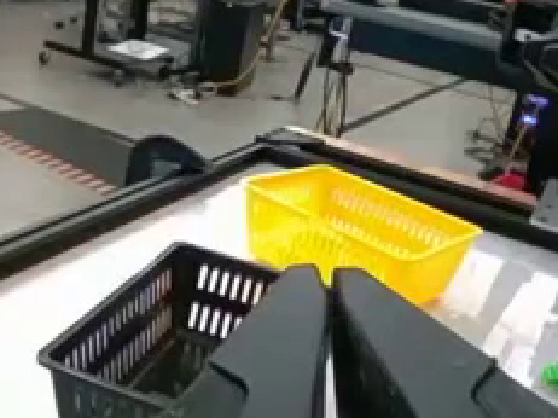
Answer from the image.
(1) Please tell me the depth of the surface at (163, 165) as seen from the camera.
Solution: about 72cm
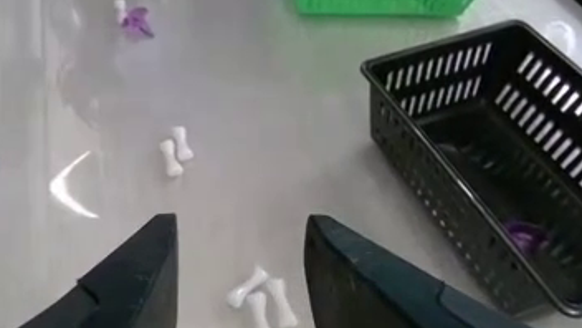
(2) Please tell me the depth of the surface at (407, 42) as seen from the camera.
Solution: about 40cm
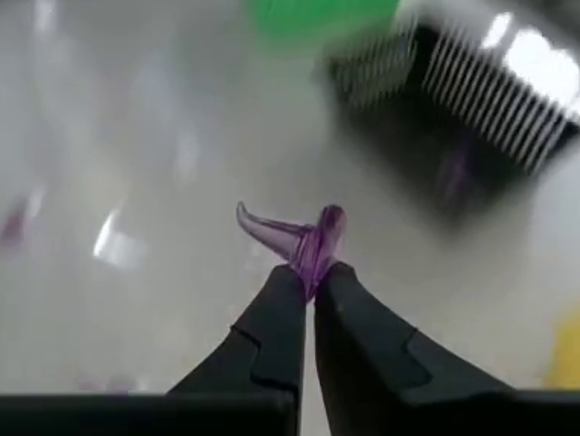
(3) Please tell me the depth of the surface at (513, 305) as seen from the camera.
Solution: about 29cm
